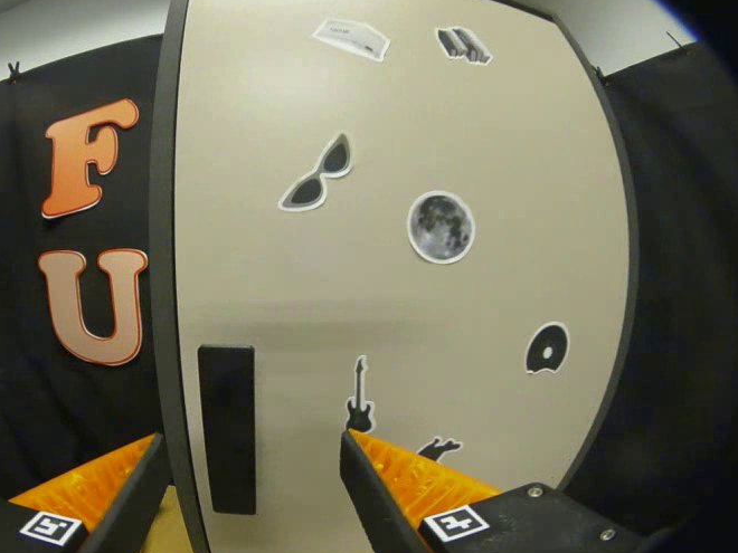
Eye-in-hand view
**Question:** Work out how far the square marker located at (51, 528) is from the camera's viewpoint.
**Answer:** 3.9 centimetres

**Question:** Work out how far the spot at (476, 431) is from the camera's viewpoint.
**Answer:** 23.5 centimetres

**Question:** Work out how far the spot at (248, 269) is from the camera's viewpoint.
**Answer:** 19.6 centimetres

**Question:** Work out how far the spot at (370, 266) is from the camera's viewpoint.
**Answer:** 21.0 centimetres

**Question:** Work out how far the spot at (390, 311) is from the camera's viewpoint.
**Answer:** 21.4 centimetres

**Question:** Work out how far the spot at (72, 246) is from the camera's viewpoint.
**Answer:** 59.7 centimetres

